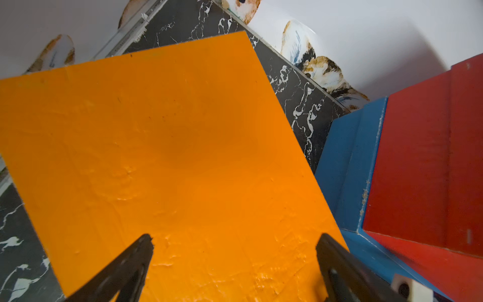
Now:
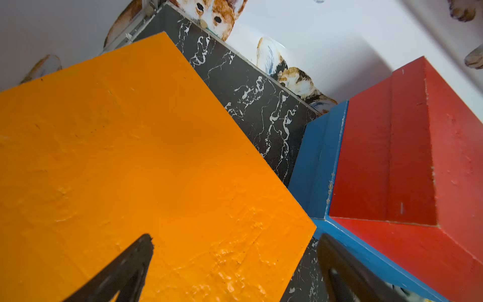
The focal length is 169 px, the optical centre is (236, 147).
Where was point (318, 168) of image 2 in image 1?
[348, 172]
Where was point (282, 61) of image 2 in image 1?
[310, 49]
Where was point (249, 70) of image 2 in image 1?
[273, 58]
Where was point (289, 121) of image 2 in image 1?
[314, 116]
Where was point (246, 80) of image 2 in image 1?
[270, 69]
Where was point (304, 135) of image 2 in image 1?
[329, 133]
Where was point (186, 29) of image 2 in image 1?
[207, 10]
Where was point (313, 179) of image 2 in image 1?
[342, 184]
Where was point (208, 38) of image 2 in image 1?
[230, 20]
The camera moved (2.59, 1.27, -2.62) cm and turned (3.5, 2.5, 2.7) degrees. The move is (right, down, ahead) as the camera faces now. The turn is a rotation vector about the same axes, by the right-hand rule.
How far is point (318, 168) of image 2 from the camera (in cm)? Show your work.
Same point in image 1: (348, 172)
Lens distortion: small
With the camera's turn undone = (348, 172) rotated by (-3.5, -2.5, -2.7) degrees = (340, 177)
Parallax in x = 340 - 318 = 22 px
Pixels from centre = 340 - 236 = 104 px
Depth = (focal length × move right - pixels from centre × move ahead) / parallax = (169 × 2.59 - 104 × (-2.62)) / 22 = (437.71 - (-272.48)) / 22 = 710.19 / 22 = 32.3 cm
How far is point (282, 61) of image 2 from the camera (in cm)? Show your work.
Same point in image 1: (310, 49)
Lens distortion: small, but non-square pixels can throw off triangulation
Depth ≈ 45.0 cm
